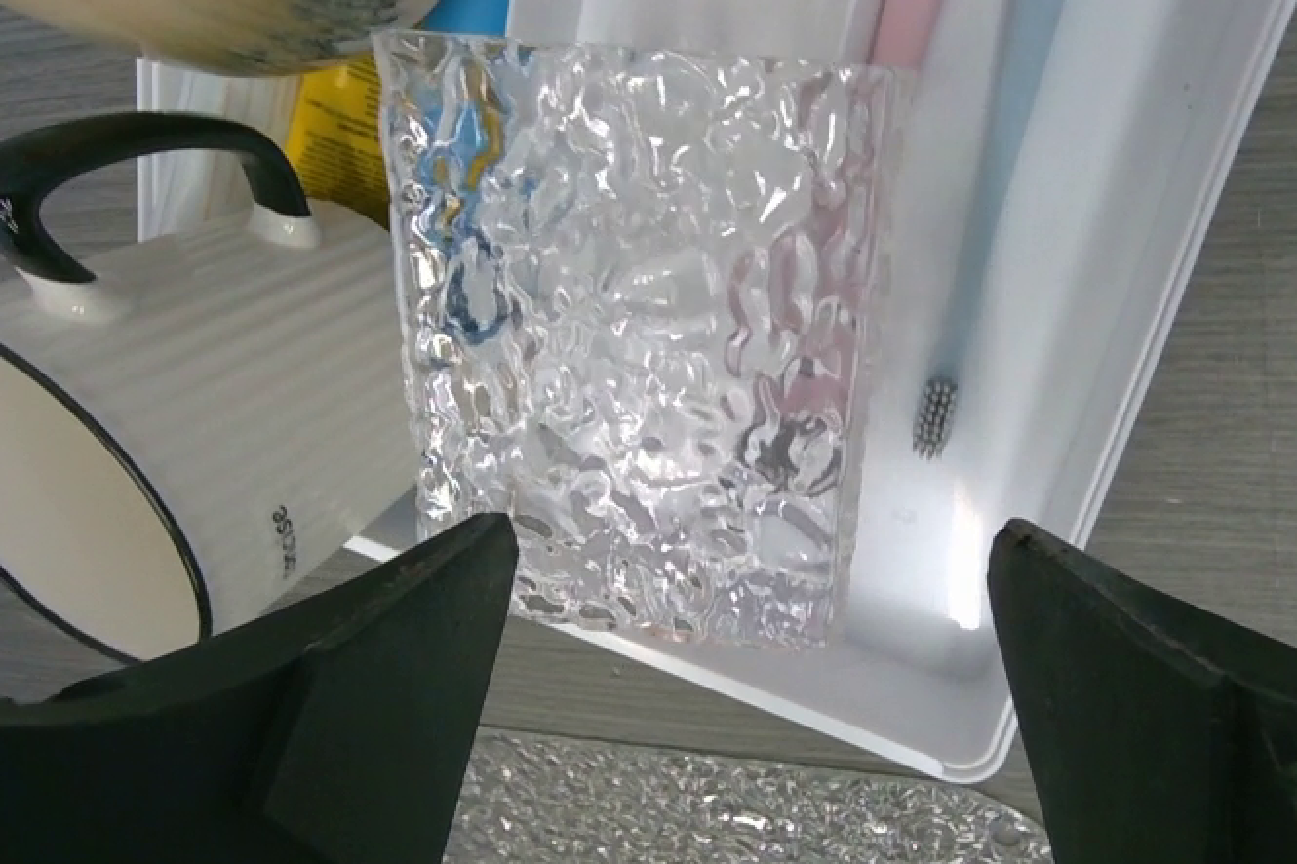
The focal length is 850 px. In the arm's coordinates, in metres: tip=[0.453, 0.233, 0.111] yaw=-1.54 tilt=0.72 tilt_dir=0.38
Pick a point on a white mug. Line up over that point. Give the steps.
White mug: pixel (178, 420)
Spot straight below the gripper: (845, 430)
Offset right in the image: about -0.109 m
Offset up in the image: about 0.018 m
Image right, in the arm's axes = (cos(yaw), sin(yaw)) = (cos(-1.54), sin(-1.54)) = (0.031, -1.000)
Image up, in the arm's axes = (-sin(yaw), cos(yaw)) = (1.000, 0.031)
Move = offset right * image right + offset up * image up = -0.109 * (0.031, -1.000) + 0.018 * (1.000, 0.031) = (0.015, 0.110) m
New position = tip + move = (0.453, 0.233) + (0.015, 0.110) = (0.468, 0.343) m
Distance to move = sqrt(0.015^2 + 0.110^2) = 0.111 m
Lined up already (within 0.02 m)? 0.111 >= 0.02, so no
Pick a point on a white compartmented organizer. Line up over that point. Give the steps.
White compartmented organizer: pixel (1171, 16)
Spot straight below the gripper: (845, 430)
Offset right in the image: about 0.075 m
Offset up in the image: about 0.101 m
Image right, in the arm's axes = (cos(yaw), sin(yaw)) = (cos(-1.54), sin(-1.54)) = (0.031, -1.000)
Image up, in the arm's axes = (-sin(yaw), cos(yaw)) = (1.000, 0.031)
Move = offset right * image right + offset up * image up = 0.075 * (0.031, -1.000) + 0.101 * (1.000, 0.031) = (0.103, -0.072) m
New position = tip + move = (0.453, 0.233) + (0.103, -0.072) = (0.556, 0.161) m
Distance to move = sqrt(0.103^2 + (-0.072)^2) = 0.126 m
Lined up already (within 0.02 m)? 0.126 >= 0.02, so no
